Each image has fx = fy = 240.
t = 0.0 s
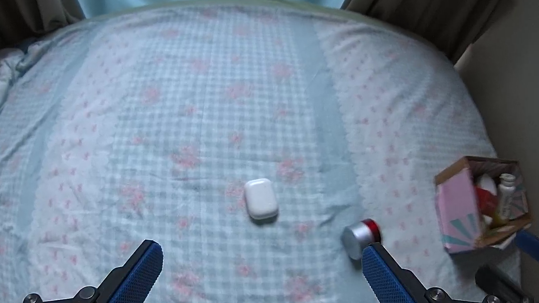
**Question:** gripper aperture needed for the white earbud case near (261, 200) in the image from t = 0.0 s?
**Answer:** 4.4 cm

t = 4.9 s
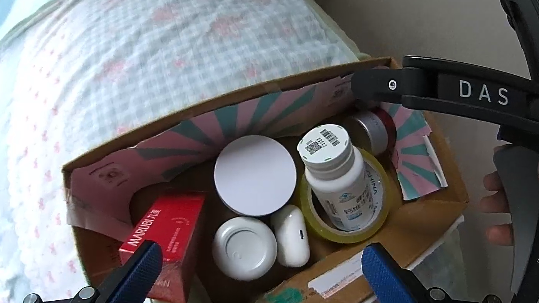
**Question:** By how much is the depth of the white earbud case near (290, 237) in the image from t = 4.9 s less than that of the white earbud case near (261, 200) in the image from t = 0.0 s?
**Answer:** 13.7 cm

